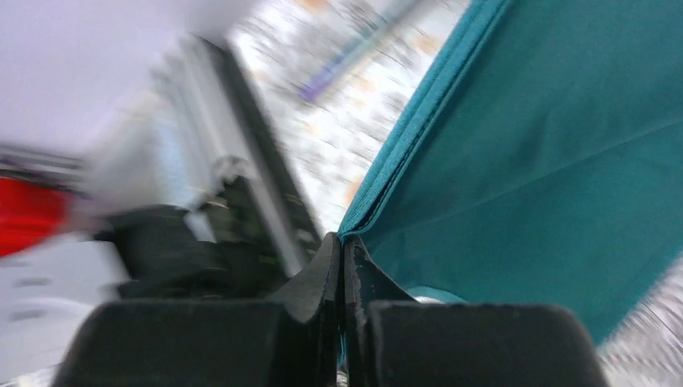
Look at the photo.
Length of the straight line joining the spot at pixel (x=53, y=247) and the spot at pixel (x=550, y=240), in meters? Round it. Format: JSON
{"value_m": 0.30}
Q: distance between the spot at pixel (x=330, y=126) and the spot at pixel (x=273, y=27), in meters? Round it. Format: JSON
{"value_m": 0.15}
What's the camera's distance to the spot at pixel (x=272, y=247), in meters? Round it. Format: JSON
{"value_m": 0.35}
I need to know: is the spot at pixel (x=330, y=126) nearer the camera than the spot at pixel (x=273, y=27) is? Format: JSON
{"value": true}
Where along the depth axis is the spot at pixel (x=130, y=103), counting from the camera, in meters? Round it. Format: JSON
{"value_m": 0.48}
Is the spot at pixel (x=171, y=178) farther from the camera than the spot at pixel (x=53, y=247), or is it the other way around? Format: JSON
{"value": "spot at pixel (x=171, y=178)"}
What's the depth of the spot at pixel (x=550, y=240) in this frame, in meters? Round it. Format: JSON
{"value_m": 0.22}
